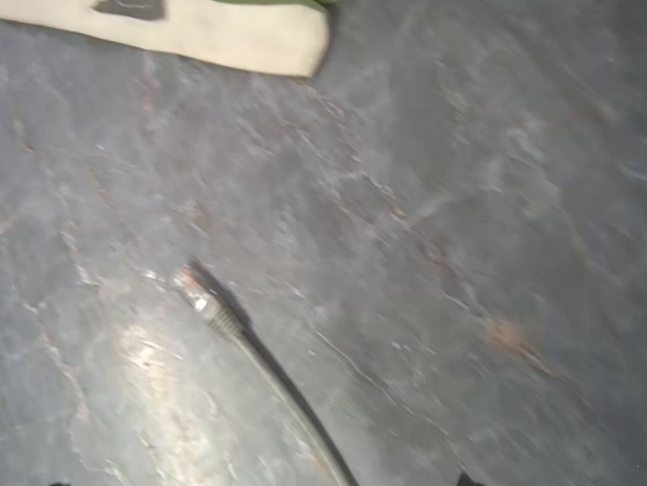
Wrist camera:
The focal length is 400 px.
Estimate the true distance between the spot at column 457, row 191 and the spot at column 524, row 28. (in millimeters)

approximately 77 mm

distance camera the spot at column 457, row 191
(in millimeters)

approximately 204 mm

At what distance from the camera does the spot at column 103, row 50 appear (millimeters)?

approximately 220 mm

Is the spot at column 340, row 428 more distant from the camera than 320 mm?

no

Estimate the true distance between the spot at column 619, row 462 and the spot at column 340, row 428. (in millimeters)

approximately 117 mm

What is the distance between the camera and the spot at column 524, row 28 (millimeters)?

approximately 212 mm

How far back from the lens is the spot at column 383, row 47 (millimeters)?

approximately 213 mm

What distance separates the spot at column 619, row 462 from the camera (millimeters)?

approximately 188 mm

